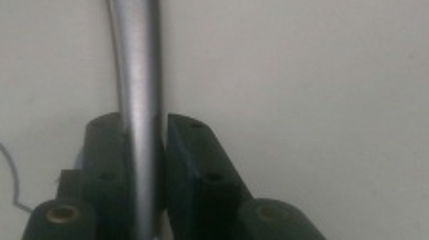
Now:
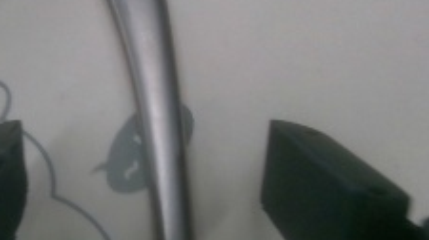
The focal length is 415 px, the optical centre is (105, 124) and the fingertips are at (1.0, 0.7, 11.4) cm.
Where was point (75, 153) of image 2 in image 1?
[40, 160]
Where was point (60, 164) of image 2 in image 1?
[24, 172]
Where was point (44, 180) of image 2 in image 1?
[8, 187]
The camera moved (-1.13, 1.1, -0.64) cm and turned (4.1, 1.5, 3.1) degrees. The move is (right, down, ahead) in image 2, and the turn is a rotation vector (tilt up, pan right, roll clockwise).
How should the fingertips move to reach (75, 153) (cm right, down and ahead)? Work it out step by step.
Match in image 1: (40, 160)
Lens distortion: small
Without the rotation = (40, 160) rotated by (-4.1, -1.5, -3.1) degrees = (31, 194)
Parallax in x = 31 - 75 = -44 px
Pixels from centre = 31 - 105 = -74 px
Depth = (focal length · move right - pixels from centre · move ahead) / parallax = (415 · (-1.13) - (-74) · (-0.64)) / (-44) = (-468.95 - 47.36) / (-44) = -516.31 / (-44) = 11.7 cm
Right of the camera = (x - centre x) · depth / focal length = (75 - 105) · 11.7 / 415 = -0.8 cm
Down from the camera = (y - centre y) · depth / focal length = (153 - 124) · 11.7 / 415 = 0.8 cm
From the fingertips = (right, down, depth) - fingertips = (-0.8, 0.8, 11.7) - (1.0, 0.7, 11.4) = (-1.8, 0.1, 0.3) cm
Between the fingers? yes
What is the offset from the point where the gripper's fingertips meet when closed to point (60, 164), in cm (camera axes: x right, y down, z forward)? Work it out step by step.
Match in image 1: (24, 172)
Lens distortion: small
Without the rotation = (24, 172) rotated by (-4.1, -1.5, -3.1) degrees = (15, 207)
Parallax in x = 15 - 60 = -45 px
Pixels from centre = 15 - 105 = -90 px
Depth = (focal length · move right - pixels from centre · move ahead) / parallax = (415 · (-1.13) - (-90) · (-0.64)) / (-45) = (-468.95 - 57.6) / (-45) = -526.55 / (-45) = 11.7 cm
Right of the camera = (x - centre x) · depth / focal length = (60 - 105) · 11.7 / 415 = -1.3 cm
Down from the camera = (y - centre y) · depth / focal length = (164 - 124) · 11.7 / 415 = 1.1 cm
From the fingertips = (right, down, depth) - fingertips = (-1.3, 1.1, 11.7) - (1.0, 0.7, 11.4) = (-2.3, 0.4, 0.3) cm
Between the fingers? maybe
